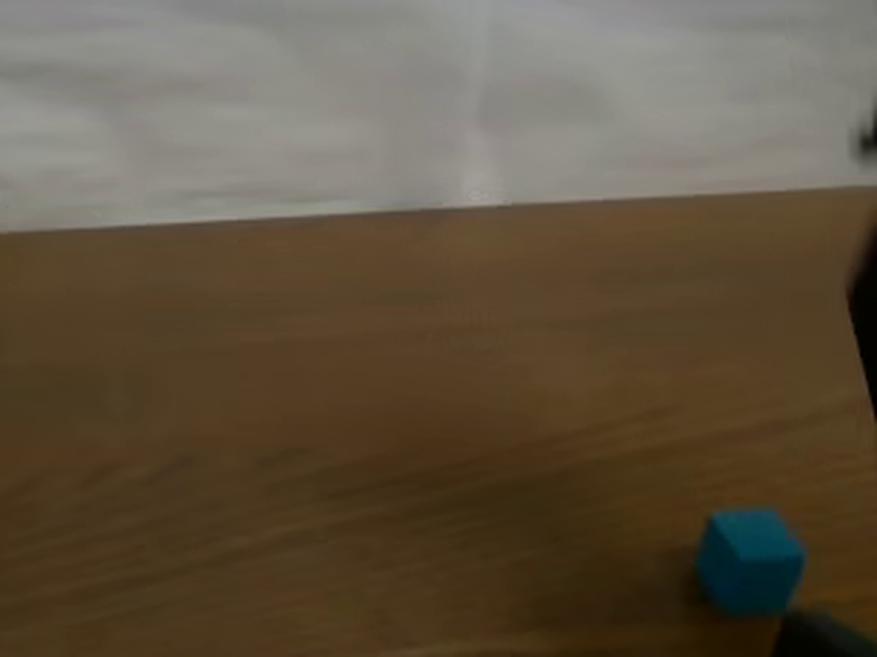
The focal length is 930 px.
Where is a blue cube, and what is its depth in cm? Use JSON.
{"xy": [749, 555], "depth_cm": 33.7}
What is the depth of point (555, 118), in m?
0.66
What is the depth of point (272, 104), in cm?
61.7
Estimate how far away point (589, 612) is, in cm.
34.4
